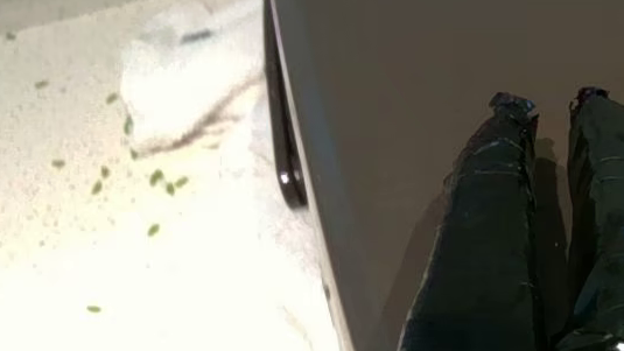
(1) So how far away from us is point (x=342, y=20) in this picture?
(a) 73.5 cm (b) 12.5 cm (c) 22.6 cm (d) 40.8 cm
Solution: c
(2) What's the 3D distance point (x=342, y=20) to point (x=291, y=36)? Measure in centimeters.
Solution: 1.6 cm.
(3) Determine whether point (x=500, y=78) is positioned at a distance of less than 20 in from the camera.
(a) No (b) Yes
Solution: b
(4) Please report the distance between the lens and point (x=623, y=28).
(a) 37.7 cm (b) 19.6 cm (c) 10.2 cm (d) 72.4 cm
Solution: b
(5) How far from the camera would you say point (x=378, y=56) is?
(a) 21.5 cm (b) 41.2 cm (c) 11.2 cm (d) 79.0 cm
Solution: a
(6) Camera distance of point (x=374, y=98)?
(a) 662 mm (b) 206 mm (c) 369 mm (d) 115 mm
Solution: b
